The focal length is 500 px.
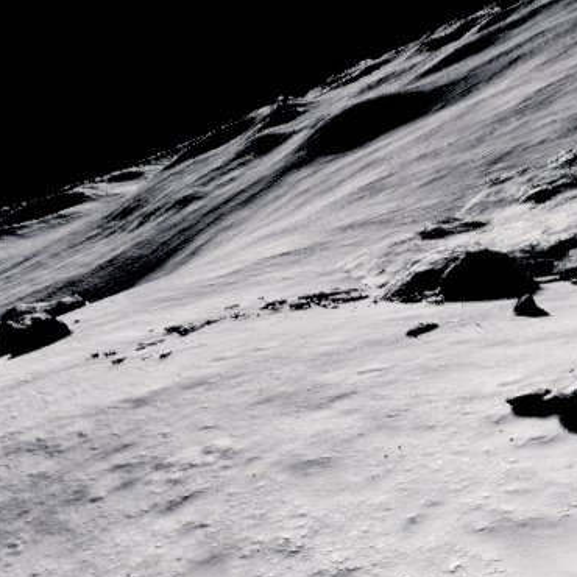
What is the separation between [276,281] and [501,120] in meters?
57.3

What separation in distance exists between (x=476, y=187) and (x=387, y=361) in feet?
154

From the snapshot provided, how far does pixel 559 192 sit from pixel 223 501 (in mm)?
34952

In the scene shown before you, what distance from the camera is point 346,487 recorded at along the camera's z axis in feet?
26.4

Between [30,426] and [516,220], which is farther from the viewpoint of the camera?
[516,220]

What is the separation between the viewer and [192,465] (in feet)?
34.6

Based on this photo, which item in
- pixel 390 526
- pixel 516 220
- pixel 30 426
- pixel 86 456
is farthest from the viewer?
pixel 516 220

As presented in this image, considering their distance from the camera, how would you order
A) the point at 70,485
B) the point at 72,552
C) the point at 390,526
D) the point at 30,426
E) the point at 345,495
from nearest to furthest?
the point at 390,526, the point at 345,495, the point at 72,552, the point at 70,485, the point at 30,426

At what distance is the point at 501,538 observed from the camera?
18.8ft

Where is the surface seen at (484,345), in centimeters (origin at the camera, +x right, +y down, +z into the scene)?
(463, 144, 1234)

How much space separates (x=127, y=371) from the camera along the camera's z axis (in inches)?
816

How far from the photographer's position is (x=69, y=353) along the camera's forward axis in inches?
1193

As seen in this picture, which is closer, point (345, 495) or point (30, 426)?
point (345, 495)

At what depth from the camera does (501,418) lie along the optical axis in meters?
8.49

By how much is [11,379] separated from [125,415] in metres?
14.6

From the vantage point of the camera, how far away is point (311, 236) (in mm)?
59655

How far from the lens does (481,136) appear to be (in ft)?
255

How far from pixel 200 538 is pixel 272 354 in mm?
9786

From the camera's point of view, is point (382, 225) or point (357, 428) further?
point (382, 225)

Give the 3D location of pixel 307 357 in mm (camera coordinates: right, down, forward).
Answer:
(560, 2271, 15785)

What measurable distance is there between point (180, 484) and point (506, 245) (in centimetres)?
2367

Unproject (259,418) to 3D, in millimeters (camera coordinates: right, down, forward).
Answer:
(-743, 3245, 11994)

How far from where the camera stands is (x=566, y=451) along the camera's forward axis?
6.96 meters
